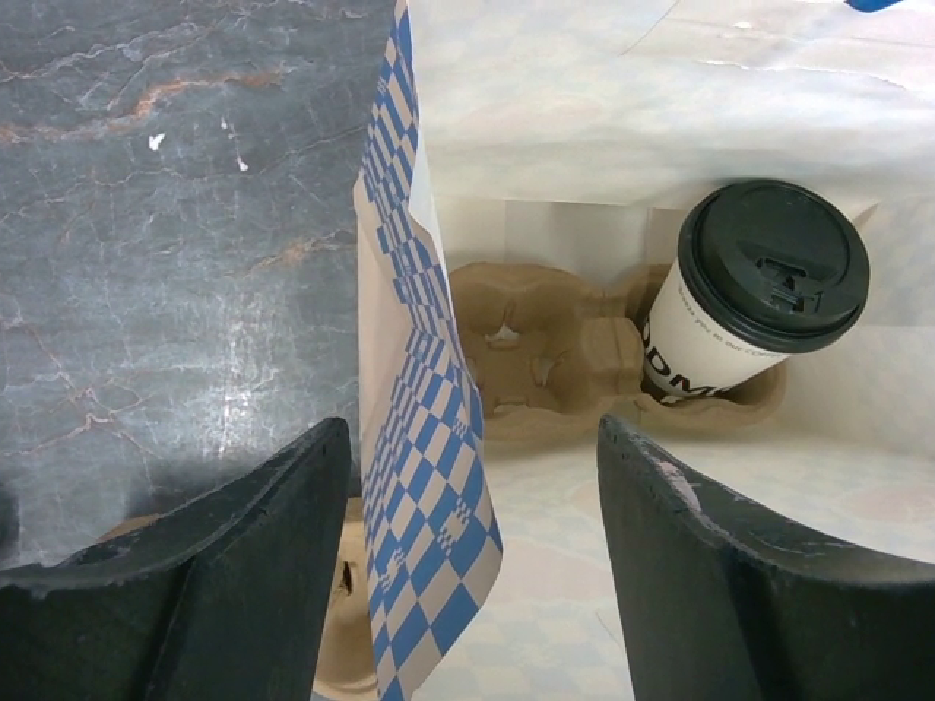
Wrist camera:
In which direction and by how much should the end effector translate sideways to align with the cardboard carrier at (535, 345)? 3.8 cm right
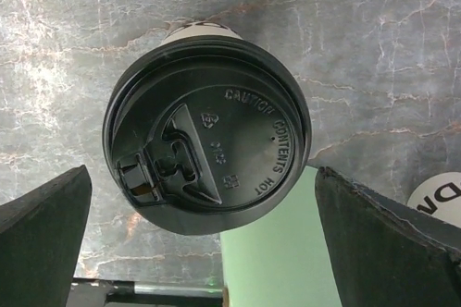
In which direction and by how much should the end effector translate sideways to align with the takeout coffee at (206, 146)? 0.2 cm right
